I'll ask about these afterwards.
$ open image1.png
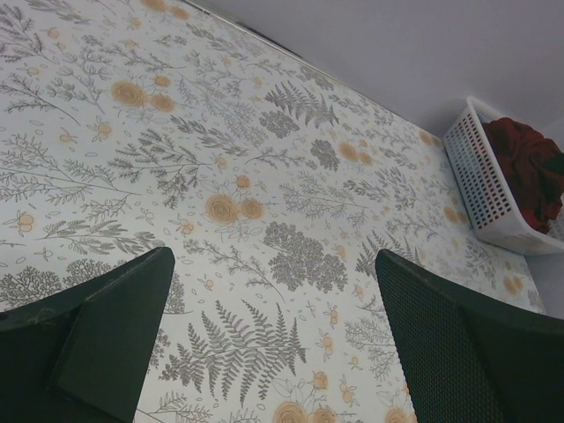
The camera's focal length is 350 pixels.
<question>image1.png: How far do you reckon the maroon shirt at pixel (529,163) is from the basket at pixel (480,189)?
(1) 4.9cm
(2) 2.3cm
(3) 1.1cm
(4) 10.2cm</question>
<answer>(4)</answer>
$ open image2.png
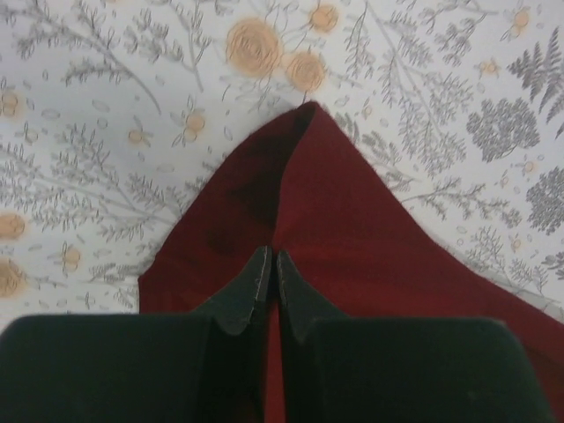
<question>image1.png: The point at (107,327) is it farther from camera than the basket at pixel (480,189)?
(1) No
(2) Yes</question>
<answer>(1)</answer>
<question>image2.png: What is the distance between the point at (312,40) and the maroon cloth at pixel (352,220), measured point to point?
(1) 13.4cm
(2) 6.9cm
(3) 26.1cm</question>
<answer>(1)</answer>
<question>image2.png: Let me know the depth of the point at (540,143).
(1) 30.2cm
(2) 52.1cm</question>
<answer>(1)</answer>
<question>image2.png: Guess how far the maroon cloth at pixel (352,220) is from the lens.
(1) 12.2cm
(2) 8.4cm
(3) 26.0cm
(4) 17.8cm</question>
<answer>(3)</answer>
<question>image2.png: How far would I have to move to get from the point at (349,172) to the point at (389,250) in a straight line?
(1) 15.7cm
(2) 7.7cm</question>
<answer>(2)</answer>
